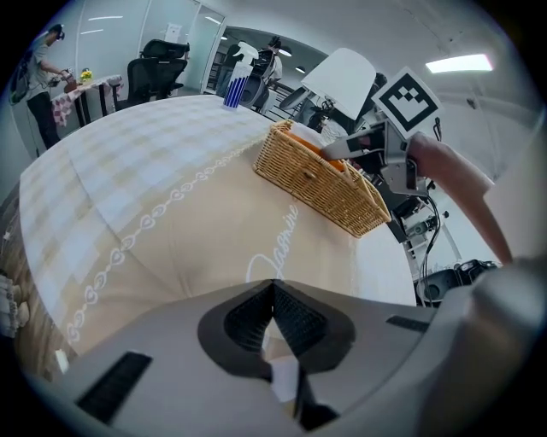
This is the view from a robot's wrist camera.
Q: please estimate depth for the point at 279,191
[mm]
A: 222
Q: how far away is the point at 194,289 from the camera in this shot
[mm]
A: 91
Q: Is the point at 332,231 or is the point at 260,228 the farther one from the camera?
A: point at 332,231
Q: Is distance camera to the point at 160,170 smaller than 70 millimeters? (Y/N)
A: N
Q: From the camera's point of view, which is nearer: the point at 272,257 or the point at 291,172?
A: point at 272,257
